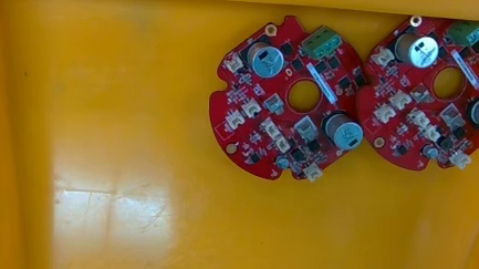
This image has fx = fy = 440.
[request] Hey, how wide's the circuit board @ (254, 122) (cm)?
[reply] 8.1 centimetres
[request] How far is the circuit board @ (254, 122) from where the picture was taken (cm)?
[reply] 24.3 centimetres
